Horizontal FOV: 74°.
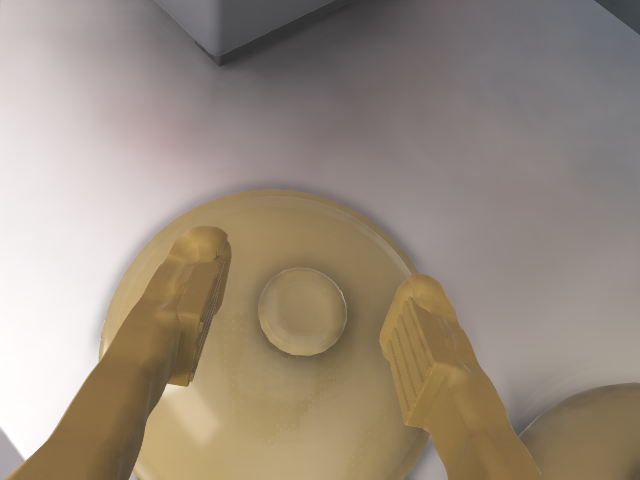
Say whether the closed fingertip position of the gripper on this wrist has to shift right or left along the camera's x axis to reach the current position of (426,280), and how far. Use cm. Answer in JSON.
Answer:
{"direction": "right", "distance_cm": 3.5}

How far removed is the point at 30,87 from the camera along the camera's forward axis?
0.711 feet

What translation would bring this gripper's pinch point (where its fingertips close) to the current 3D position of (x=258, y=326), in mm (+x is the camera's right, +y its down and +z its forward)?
(-19, 14, 19)

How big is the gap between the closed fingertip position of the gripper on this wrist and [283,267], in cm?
3.5

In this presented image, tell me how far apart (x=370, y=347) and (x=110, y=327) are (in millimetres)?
102

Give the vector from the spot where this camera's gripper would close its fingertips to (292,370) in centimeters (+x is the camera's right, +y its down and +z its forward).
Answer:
(-0.7, 2.9, 1.6)

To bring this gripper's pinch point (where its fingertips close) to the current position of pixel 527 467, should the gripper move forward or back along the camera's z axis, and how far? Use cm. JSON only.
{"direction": "back", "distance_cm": 5.4}

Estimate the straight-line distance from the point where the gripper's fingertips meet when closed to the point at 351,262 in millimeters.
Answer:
46

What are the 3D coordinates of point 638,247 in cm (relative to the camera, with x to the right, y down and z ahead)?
(19.6, 0.5, 26.0)

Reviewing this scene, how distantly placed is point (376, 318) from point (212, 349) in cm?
6.4

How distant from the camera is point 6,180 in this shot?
19.4 cm

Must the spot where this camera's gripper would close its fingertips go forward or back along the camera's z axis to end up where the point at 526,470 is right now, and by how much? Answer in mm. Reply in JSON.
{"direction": "back", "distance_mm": 55}

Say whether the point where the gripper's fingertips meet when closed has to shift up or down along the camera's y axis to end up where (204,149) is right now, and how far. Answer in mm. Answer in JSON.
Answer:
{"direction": "up", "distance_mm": 65}

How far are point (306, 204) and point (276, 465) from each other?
4.27 inches

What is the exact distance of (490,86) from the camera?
294 mm

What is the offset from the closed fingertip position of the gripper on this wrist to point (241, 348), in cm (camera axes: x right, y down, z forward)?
(-2.5, 2.2, 1.6)

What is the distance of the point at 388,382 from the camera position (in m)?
0.162

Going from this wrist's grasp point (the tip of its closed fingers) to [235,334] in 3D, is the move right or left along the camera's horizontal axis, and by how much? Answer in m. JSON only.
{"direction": "left", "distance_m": 0.027}

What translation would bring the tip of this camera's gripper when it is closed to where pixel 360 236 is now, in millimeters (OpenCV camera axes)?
(22, -19, 58)

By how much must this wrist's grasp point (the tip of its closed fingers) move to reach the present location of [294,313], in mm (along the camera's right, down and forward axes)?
(-5, 8, 8)
